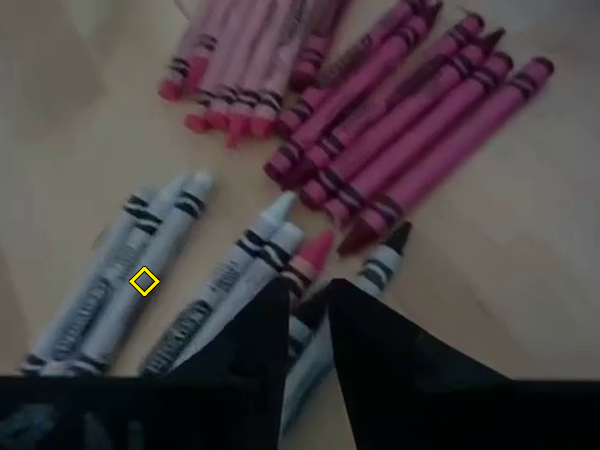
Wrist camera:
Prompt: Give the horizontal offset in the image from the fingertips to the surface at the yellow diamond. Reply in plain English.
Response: 2.1 inches to the left, approximately.

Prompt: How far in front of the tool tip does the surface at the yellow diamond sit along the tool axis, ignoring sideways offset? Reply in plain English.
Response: Still 0.8 inches.

